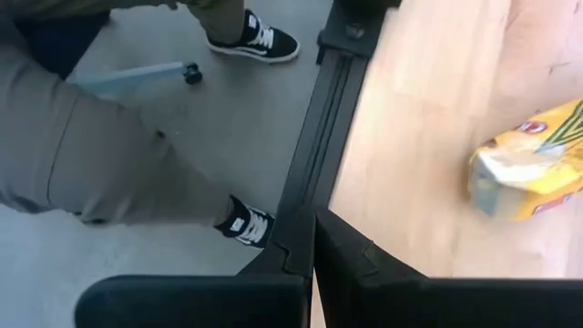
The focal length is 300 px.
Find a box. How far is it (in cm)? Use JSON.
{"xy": [527, 173], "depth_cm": 10.0}
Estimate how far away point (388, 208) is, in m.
0.13
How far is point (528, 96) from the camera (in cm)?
13.5
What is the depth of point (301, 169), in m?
0.13
